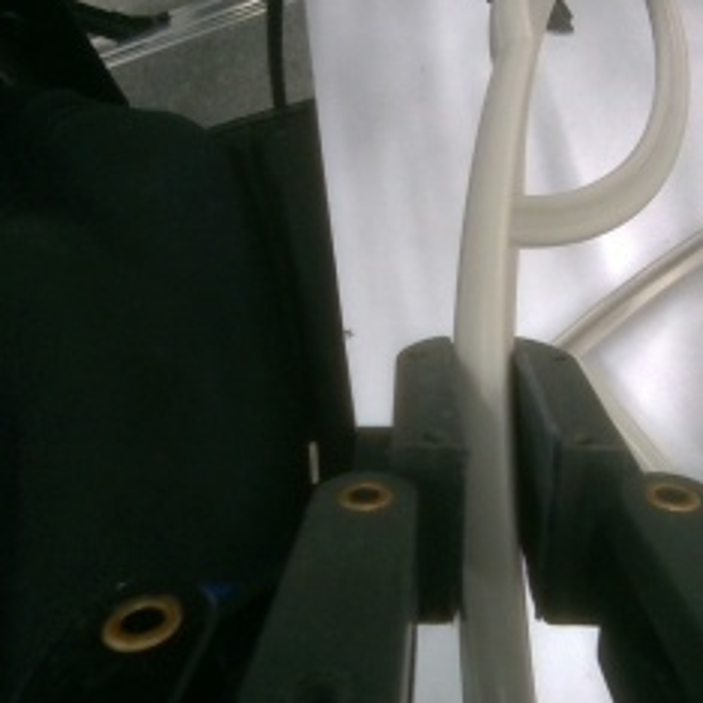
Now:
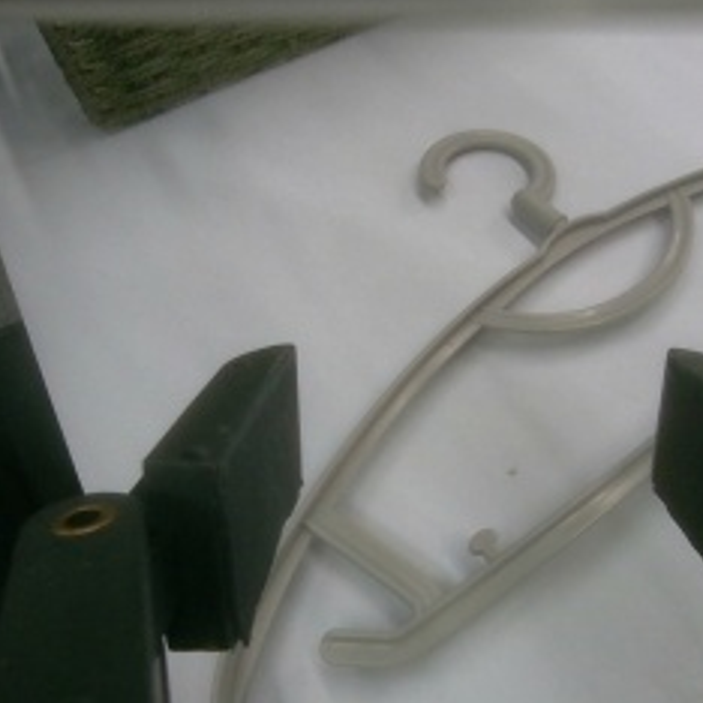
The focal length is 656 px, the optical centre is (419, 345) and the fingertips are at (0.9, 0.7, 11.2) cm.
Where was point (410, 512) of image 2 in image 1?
[667, 388]
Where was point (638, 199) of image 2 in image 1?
out of view
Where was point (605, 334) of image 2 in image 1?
out of view
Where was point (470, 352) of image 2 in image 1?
out of view
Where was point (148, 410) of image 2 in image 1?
[413, 211]
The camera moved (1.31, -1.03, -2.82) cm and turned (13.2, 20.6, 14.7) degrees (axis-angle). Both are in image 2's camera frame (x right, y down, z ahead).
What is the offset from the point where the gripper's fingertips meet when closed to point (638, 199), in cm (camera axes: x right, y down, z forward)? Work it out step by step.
In image 1: out of view, so can't triangulate
Estimated depth ≈ 30.1 cm
Right of the camera = (x − centre x) × depth ÷ focal length = (638 − 419) × 30.1 ÷ 656 = 10.0 cm
Down from the camera = (y − centre y) × depth ÷ focal length = (199 − 345) × 30.1 ÷ 656 = -6.7 cm
From the fingertips = (right, down, depth) − fingertips = (10.0, -6.7, 30.1) − (0.9, 0.7, 11.2) = (9.1, -7.4, 18.9) cm
Would the fingertips close on that exact spot? no
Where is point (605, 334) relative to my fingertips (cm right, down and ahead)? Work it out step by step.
In image 1: out of view, so can't triangulate
Estimated depth ≈ 27.0 cm
Right of the camera = (x − centre x) × depth ÷ focal length = (605 − 419) × 27.0 ÷ 656 = 7.7 cm
Down from the camera = (y − centre y) × depth ÷ focal length = (334 − 345) × 27.0 ÷ 656 = -0.5 cm
From the fingertips = (right, down, depth) − fingertips = (7.7, -0.5, 27.0) − (0.9, 0.7, 11.2) = (6.8, -1.2, 15.8) cm
Would the fingertips close on that exact spot? no
